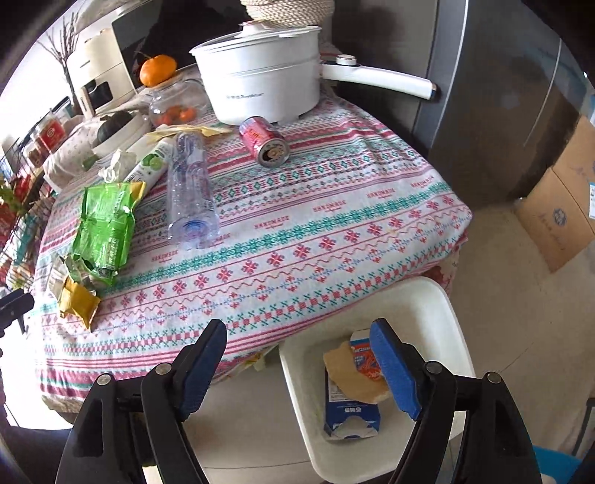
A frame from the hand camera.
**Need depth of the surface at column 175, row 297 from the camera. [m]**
About 0.222 metres.

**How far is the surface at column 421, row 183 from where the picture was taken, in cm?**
About 26.8 centimetres.

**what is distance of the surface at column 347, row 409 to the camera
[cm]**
About 31.5 centimetres.

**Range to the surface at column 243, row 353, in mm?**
About 195 millimetres.

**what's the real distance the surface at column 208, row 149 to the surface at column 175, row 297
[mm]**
About 265 millimetres.

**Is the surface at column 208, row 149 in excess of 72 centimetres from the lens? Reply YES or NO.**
NO.

